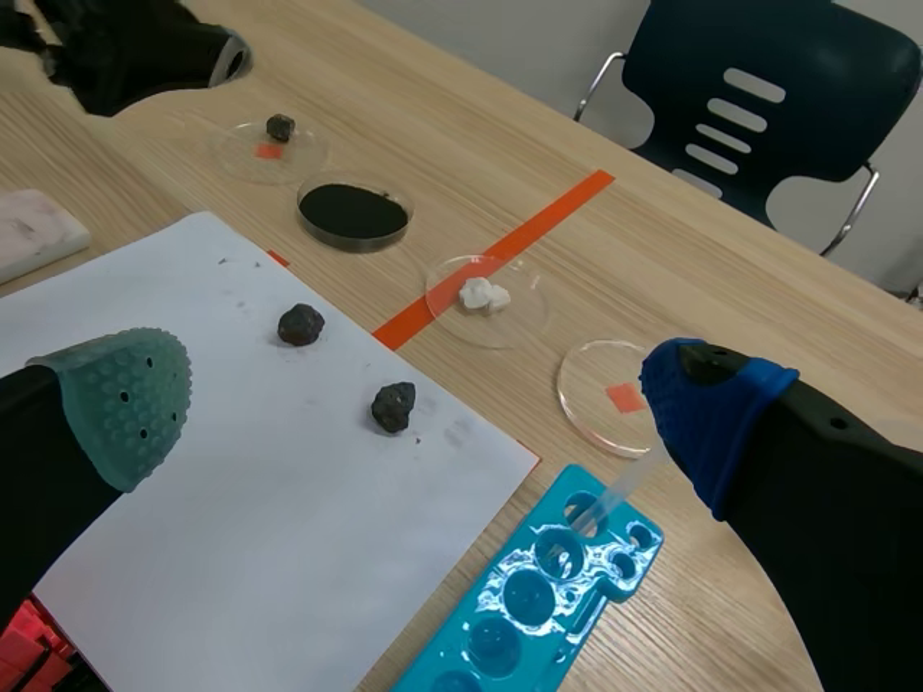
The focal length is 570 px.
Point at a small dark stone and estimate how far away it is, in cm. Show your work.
Pixel: (303, 323)
Endpoints: (281, 316), (319, 335)
Size in the image = sqrt((319 - 281)^2 + (335 - 316)^2) = 42 px
Physical size: about 2.5 cm
Distance from the camera = focal length * physical size / size in the image = 570 * 2.5 / 42 = 33.9 cm
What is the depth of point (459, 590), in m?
0.271
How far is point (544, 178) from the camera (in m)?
0.527
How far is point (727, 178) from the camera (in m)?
1.100
